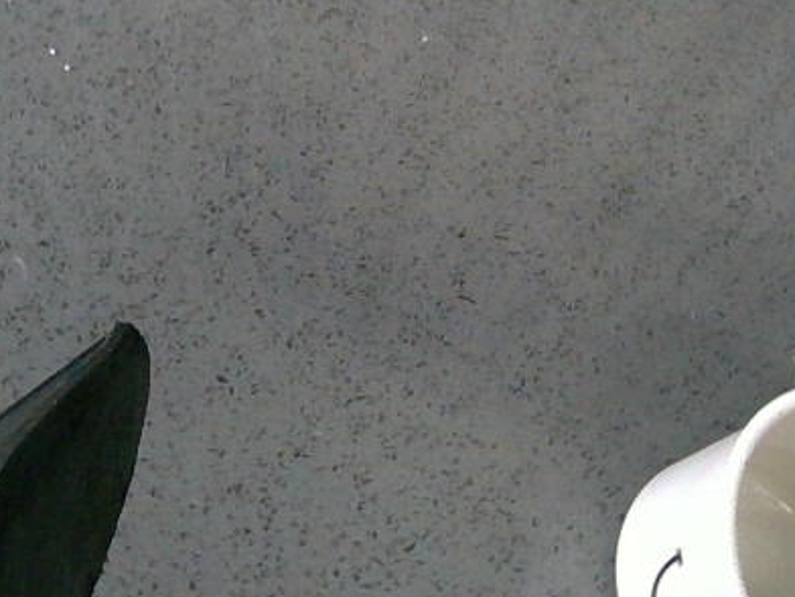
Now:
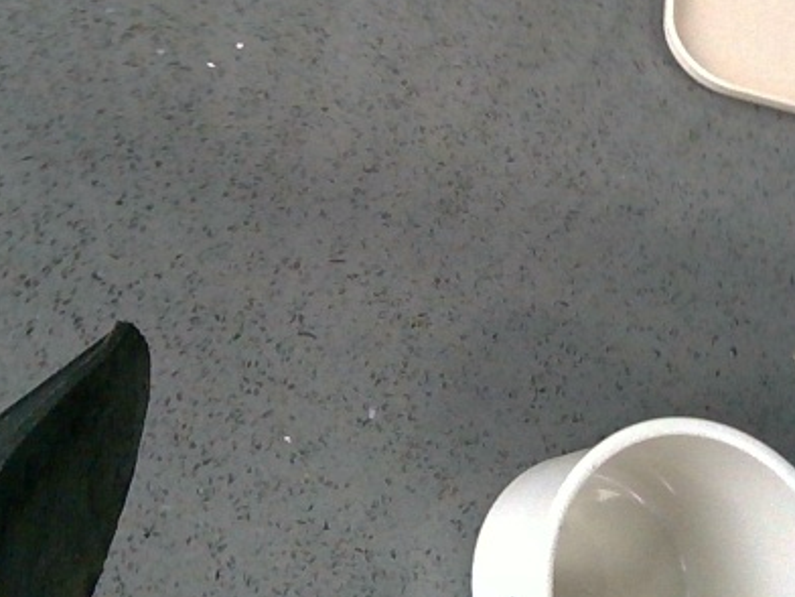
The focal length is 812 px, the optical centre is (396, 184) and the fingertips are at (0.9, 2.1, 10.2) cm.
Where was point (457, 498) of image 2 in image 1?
[602, 481]
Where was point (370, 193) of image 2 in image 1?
[536, 183]
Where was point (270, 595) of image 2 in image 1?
[409, 537]
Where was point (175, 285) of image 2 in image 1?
[346, 233]
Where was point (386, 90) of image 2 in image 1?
[557, 95]
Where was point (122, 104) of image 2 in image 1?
[314, 71]
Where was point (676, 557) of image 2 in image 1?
out of view
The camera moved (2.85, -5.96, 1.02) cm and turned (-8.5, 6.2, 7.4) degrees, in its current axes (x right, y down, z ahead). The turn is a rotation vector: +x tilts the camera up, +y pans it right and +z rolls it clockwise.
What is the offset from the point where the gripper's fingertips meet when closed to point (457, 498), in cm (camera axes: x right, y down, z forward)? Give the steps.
In image 1: (602, 481)
Lens distortion: small
With the camera's turn undone = (602, 481) rotated by (8.5, -6.2, -7.4) degrees = (531, 324)
Shift in y = 324 - 498 = -174 px
Pixels from centre = 324 - 184 = 140 px
Depth = (focal length × move down - pixels from centre × move ahead) / shift = (812 × (-5.96) - 140 × 1.02) / (-174) = (-4839.52 - 142.8) / (-174) = -4982.32 / (-174) = 28.6 cm
Right of the camera = (x - centre x) × depth / focal length = (457 - 396) × 28.6 / 812 = 2.1 cm
Down from the camera = (y - centre y) × depth / focal length = (498 - 184) × 28.6 / 812 = 11.1 cm
Offset = (right, down, depth) - fingertips = (2.1, 11.1, 28.6) - (0.9, 2.1, 10.2) = (1.2, 9.0, 18.4) cm
Would closing now pinch that exact spot? no
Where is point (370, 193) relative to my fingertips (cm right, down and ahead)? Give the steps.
In image 1: (536, 183)
Lens distortion: small
With the camera's turn undone = (536, 183) rotated by (8.5, -6.2, -7.4) degrees = (439, 50)
Shift in y = 50 - 193 = -143 px
Pixels from centre = 50 - 184 = -134 px
Depth = (focal length × move down - pixels from centre × move ahead) / shift = (812 × (-5.96) - (-134) × 1.02) / (-143) = (-4839.52 - (-136.68)) / (-143) = -4702.84 / (-143) = 32.9 cm
Right of the camera = (x - centre x) × depth / focal length = (370 - 396) × 32.9 / 812 = -1.1 cm
Down from the camera = (y - centre y) × depth / focal length = (193 - 184) × 32.9 / 812 = 0.4 cm
Offset = (right, down, depth) - fingertips = (-1.1, 0.4, 32.9) - (0.9, 2.1, 10.2) = (-2.0, -1.7, 22.7) cm
Would closing now pinch that exact spot? no
